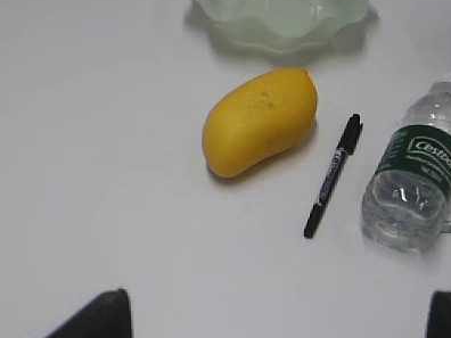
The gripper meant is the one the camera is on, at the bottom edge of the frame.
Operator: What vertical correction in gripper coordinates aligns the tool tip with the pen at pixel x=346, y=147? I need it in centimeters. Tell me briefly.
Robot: Shift 7.2 centimeters down.
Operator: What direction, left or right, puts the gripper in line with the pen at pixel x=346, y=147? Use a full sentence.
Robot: Compared with the jaws, the pen at pixel x=346, y=147 is off to the right.
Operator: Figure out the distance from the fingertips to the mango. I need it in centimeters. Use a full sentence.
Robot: Measured at the fingertips, my distance to the mango is 33.0 centimeters.
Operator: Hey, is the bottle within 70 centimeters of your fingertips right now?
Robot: Yes
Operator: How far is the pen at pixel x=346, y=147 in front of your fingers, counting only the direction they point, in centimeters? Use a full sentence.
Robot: Ignoring sideways offset, the pen at pixel x=346, y=147 is ahead of the fingertips along the gripper's axis by 35.6 centimeters.
